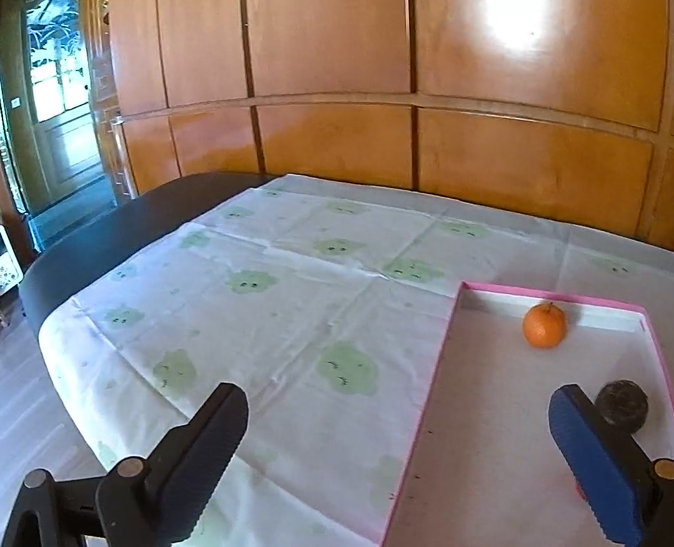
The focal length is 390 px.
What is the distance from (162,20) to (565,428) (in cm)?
116.1

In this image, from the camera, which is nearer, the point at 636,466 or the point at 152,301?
the point at 636,466

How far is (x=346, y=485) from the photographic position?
22.5 centimetres

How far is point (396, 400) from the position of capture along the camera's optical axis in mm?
281

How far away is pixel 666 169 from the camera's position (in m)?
0.374

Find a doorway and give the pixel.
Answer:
(45,89)

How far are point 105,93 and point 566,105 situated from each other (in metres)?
2.581

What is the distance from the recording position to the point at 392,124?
61.1cm

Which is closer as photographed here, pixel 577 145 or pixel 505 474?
pixel 505 474

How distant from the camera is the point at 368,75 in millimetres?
590

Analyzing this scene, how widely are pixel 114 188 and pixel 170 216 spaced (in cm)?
222.9

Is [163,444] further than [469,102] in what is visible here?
No

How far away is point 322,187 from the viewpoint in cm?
69.2

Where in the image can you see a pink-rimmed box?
(437, 395)

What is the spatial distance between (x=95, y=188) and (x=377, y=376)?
3938 mm

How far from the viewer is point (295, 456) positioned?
0.249m

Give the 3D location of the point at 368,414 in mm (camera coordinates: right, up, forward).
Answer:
(22, -106, 274)

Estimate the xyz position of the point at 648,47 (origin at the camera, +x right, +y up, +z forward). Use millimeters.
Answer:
(390, 304, 308)

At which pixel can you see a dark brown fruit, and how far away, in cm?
(623,405), 20.3 cm

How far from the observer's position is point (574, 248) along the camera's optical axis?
1.401ft
